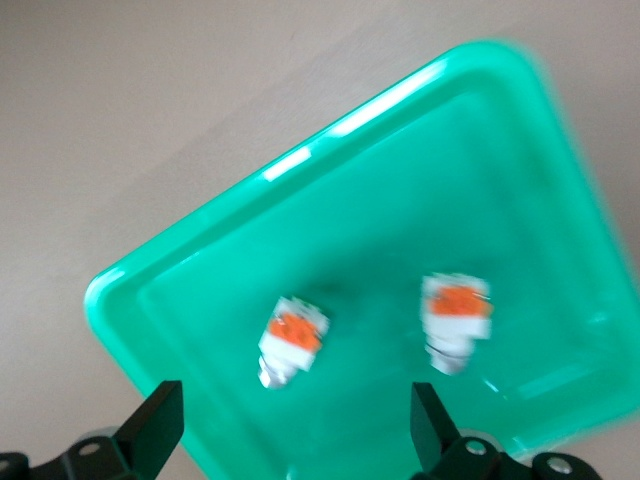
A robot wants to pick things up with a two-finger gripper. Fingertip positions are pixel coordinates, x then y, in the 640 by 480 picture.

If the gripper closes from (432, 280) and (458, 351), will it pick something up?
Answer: No

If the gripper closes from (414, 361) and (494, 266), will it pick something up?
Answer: Yes

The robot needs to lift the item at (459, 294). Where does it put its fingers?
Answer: [[404, 315], [488, 318]]

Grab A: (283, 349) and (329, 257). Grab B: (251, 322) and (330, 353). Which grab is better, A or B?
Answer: B

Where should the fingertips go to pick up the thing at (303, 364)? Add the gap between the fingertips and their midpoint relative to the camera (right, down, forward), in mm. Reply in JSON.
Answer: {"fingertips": [[255, 321], [327, 350]], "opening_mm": 57, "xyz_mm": [-23, 67, 284]}

